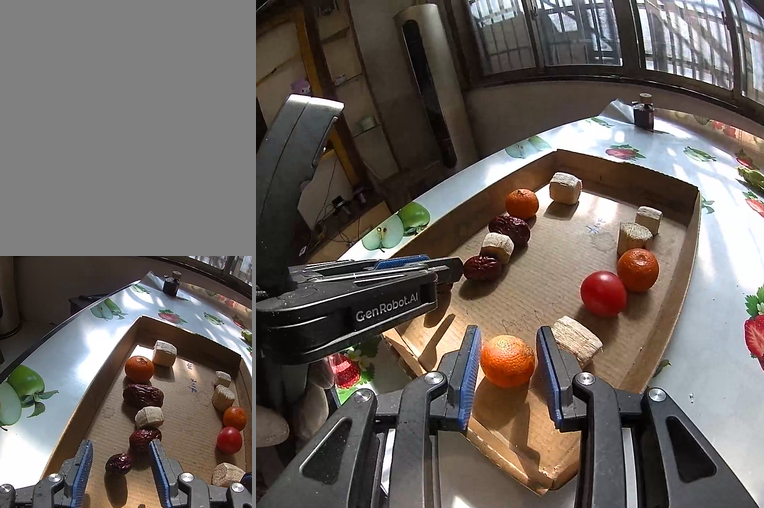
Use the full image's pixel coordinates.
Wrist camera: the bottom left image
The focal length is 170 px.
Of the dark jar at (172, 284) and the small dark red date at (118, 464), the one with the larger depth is the dark jar.
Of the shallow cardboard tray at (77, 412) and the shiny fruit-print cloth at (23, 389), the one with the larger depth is the shiny fruit-print cloth.
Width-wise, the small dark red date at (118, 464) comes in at 2.0 cm.
